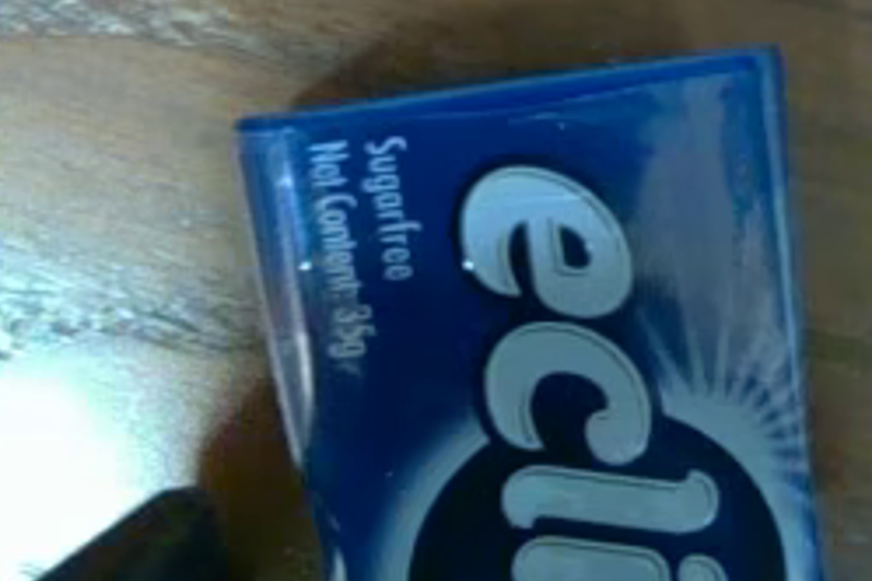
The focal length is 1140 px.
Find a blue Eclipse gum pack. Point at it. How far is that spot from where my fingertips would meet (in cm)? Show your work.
Where the fingertips would meet: at (550, 579), depth ~ 9.5 cm
Blue Eclipse gum pack: at (530, 285), depth ~ 7.8 cm
Ahead = object depth - fingertip depth = 7.8 - 9.5 = -1.7 cm
Right of the fingertips ~ -0.1 cm
Down from the fingertips ~ -2.6 cm
Straight-line distance = sqrt(ahead**2 + right**2 + down**2) = sqrt((-1.7)**2 + (-0.1)**2 + (-2.6)**2) = 3.1 cm
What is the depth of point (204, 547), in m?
0.093
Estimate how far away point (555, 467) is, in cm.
7.9
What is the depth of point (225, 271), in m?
0.097
